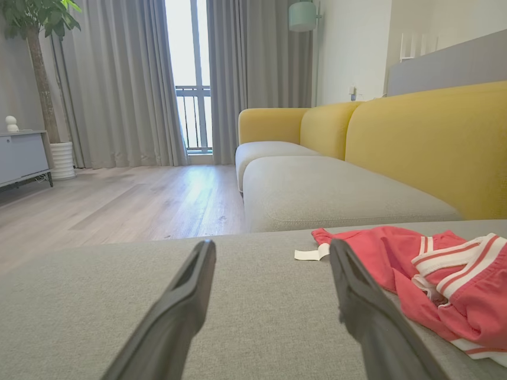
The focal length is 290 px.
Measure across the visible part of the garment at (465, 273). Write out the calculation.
True size ≈ 9.8 cm
Edge pixels: (445, 340), (477, 237)
Size in pixels = √((477 − 445)² + (340 − 237)²) = 108 px
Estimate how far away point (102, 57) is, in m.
3.281
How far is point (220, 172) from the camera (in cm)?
321.2
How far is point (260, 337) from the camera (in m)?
0.264
